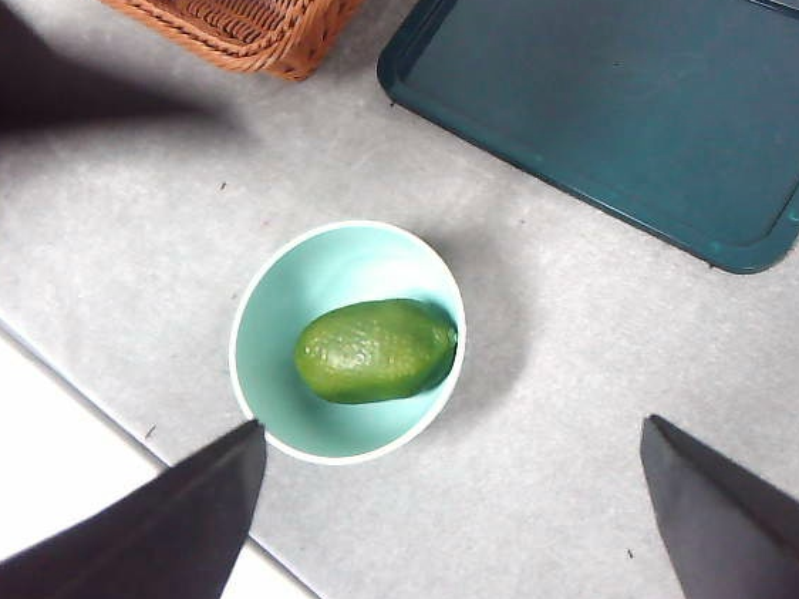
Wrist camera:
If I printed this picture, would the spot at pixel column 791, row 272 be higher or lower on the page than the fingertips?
Higher
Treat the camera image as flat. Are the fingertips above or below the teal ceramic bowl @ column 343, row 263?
Below
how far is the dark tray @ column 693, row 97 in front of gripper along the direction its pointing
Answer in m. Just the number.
0.273
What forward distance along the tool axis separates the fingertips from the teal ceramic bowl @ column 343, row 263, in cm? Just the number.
22.9
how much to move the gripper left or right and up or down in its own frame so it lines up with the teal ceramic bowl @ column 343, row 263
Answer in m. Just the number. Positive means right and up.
[-0.061, -0.045]
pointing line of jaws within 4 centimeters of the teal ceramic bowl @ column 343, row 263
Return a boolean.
False
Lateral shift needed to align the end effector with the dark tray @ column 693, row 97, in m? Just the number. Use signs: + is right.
+0.135
